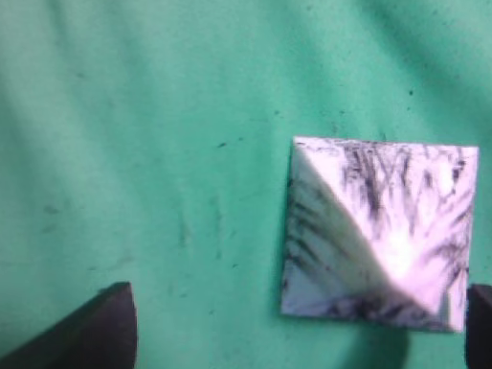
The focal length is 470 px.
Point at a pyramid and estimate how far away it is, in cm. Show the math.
Pixel: (380, 213)
Opposite edges: (286, 224), (470, 240)
Span in the image = sqrt((470 - 286)^2 + (240 - 224)^2) = 185 px
Physical span: about 6.0 cm
Depth = focal length * physical span / span in the image = 470 * 6.0 / 185 = 15.2 cm
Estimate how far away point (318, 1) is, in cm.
16.4
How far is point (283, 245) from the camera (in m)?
0.161
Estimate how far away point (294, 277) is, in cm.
15.5
